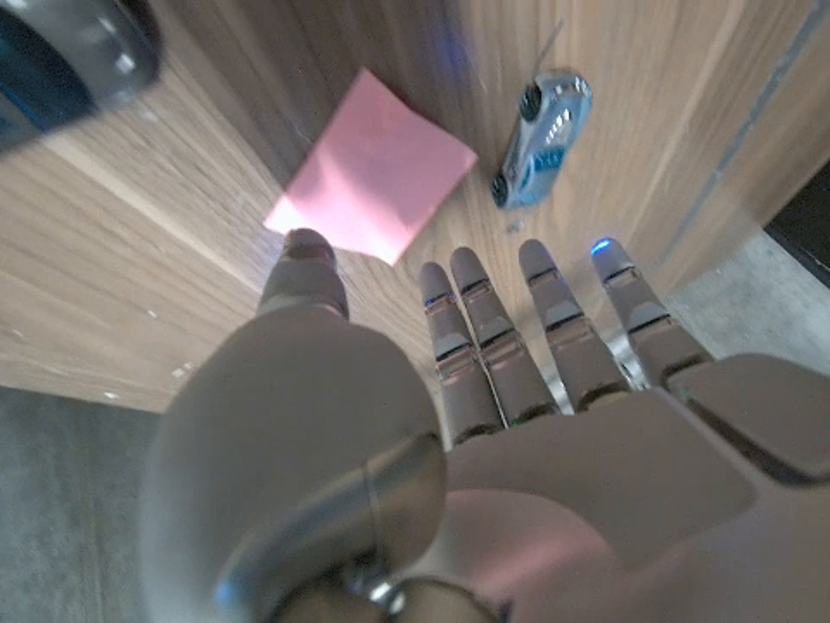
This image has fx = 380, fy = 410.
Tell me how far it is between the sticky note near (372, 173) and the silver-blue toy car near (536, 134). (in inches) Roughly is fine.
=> Straight line: 3 inches.
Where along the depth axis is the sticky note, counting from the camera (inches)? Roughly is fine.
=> About 7 inches.
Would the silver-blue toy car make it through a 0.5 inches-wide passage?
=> No.
